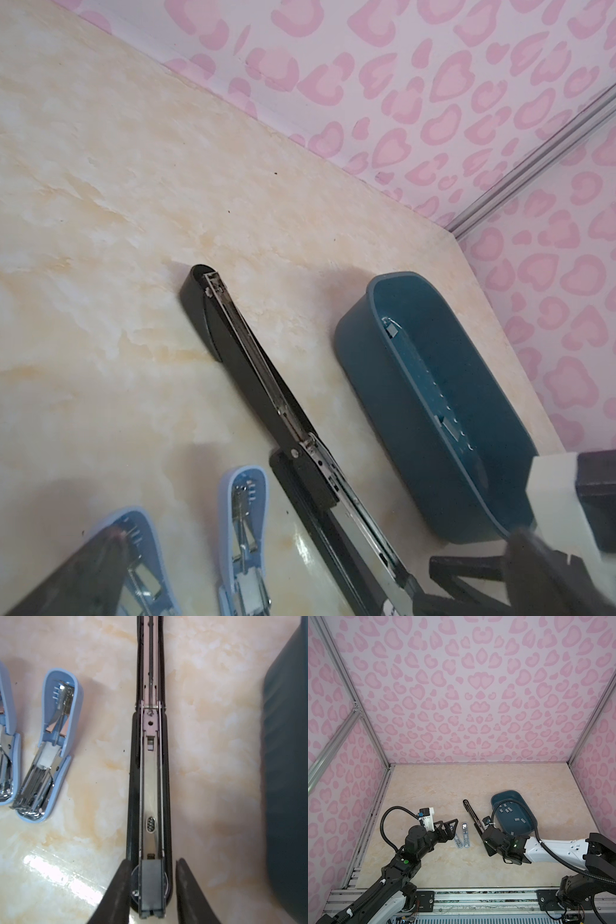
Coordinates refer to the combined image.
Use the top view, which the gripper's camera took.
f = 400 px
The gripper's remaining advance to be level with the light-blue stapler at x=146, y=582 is 0.052 meters.
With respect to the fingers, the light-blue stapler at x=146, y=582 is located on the left.
